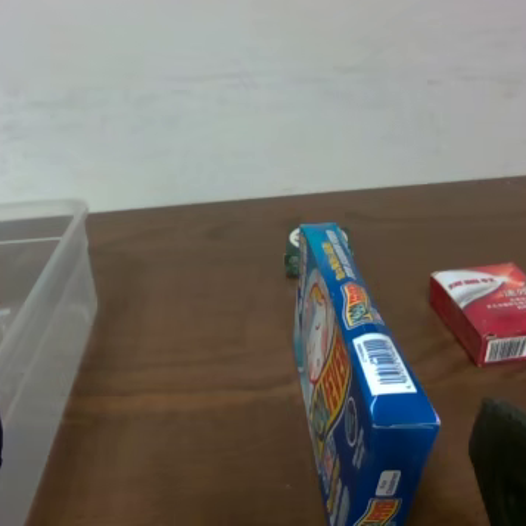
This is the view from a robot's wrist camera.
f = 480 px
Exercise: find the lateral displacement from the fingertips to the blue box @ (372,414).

The lateral move that lines the hand up with the blue box is 5.3 centimeters right.

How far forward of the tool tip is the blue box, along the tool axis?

In the pointing direction, the distance still to close between the jaws and the blue box is 7.1 centimeters.

